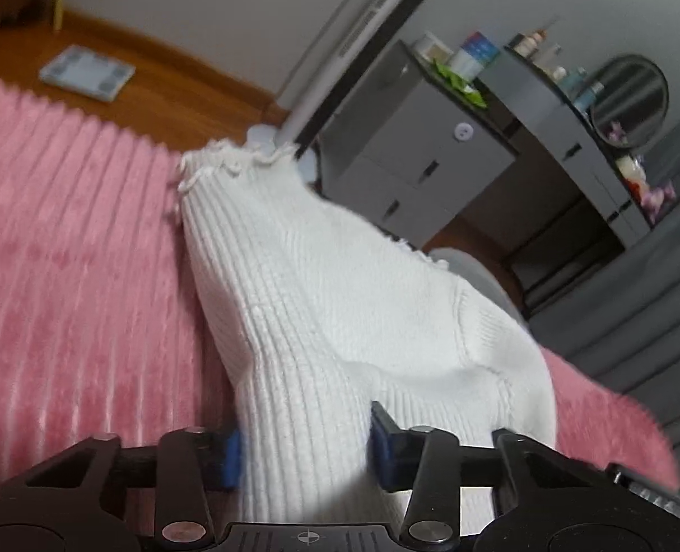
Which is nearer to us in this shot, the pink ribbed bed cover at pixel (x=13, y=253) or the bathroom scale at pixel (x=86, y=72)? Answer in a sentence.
Between the pink ribbed bed cover at pixel (x=13, y=253) and the bathroom scale at pixel (x=86, y=72), the one that comes first in depth is the pink ribbed bed cover.
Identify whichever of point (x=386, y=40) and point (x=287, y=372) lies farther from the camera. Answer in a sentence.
In terms of distance to the camera, between point (x=386, y=40) and point (x=287, y=372) the larger belongs to point (x=386, y=40).
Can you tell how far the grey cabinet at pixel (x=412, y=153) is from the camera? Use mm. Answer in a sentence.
Relative to the camera, the grey cabinet at pixel (x=412, y=153) sits at a depth of 1145mm.
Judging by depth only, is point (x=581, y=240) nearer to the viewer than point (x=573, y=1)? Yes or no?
no
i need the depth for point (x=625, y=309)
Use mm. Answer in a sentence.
Judging by eye, point (x=625, y=309) is 1376mm from the camera.
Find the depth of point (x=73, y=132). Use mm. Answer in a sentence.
Point (x=73, y=132) sits 193mm from the camera.
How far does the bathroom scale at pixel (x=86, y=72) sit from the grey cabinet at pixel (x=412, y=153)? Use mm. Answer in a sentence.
The real-world distance between the grey cabinet at pixel (x=412, y=153) and the bathroom scale at pixel (x=86, y=72) is approximately 992mm.
